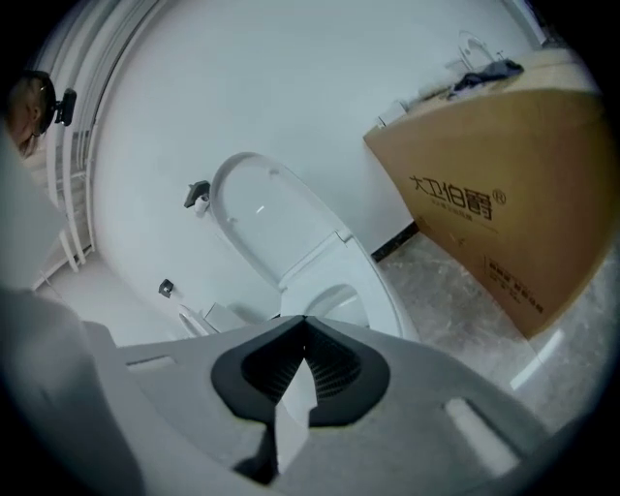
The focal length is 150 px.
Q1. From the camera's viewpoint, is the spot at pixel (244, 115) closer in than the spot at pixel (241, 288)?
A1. yes

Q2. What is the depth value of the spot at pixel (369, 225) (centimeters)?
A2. 76.4

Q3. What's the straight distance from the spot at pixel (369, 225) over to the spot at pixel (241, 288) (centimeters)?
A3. 99.8

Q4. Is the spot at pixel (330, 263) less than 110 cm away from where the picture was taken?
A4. yes

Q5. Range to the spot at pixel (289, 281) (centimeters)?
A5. 59.8

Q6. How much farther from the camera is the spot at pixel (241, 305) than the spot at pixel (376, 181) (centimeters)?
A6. 48.2

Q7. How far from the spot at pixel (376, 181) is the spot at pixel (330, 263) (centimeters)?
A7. 49.6

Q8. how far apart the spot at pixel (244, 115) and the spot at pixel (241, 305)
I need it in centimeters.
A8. 132.1

